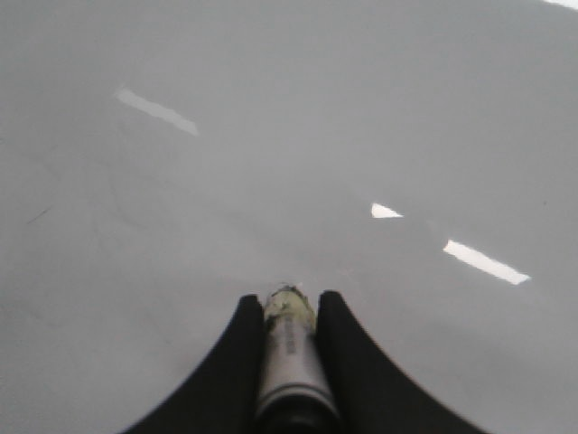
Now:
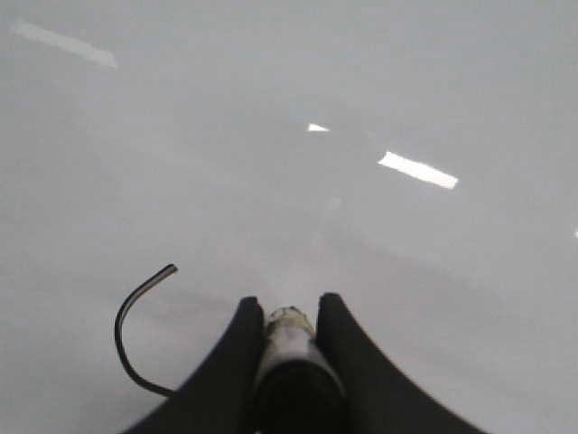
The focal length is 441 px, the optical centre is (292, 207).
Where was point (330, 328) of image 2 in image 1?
on the gripper
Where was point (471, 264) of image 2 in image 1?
out of view
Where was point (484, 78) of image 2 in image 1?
out of view
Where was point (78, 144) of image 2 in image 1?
[223, 164]
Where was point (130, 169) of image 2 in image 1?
[266, 191]
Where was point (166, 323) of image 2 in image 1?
hidden
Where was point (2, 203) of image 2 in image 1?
[146, 211]
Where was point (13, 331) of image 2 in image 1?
[130, 333]
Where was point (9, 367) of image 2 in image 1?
[119, 370]
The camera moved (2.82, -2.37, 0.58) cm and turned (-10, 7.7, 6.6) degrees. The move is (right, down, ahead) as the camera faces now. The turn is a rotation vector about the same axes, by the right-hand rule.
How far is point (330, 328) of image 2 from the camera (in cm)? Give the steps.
In image 1: it moves with the camera, so can't triangulate
Depth by eye ≈ 9.5 cm
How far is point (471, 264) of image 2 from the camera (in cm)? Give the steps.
In image 1: out of view, so can't triangulate
Depth by eye ≈ 18.3 cm
